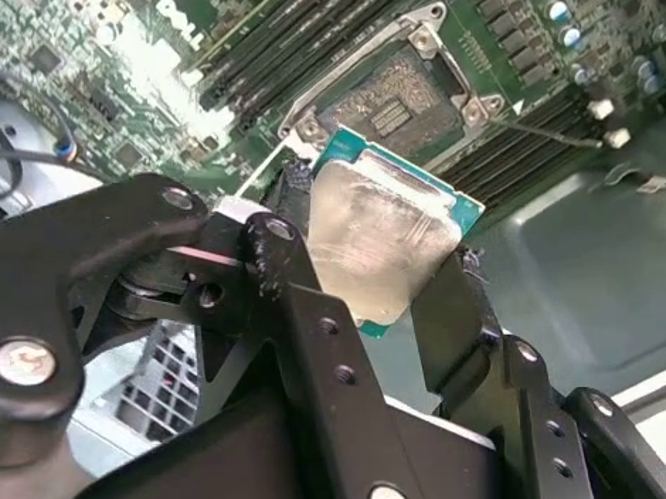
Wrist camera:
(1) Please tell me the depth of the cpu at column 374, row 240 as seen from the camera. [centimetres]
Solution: 14.7
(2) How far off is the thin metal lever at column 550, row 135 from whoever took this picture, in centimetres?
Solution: 30.1
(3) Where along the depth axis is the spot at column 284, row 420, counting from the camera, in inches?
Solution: 2.9
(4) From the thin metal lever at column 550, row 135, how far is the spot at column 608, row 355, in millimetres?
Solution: 129
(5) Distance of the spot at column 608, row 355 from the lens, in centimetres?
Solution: 22.4
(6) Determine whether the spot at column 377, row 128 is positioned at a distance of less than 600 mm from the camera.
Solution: yes
